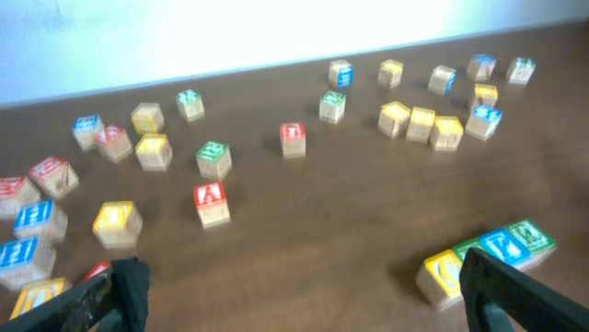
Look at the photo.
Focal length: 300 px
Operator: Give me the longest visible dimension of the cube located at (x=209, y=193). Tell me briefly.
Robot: Looks like 44mm.
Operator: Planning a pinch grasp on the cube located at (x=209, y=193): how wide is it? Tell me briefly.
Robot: roughly 30mm
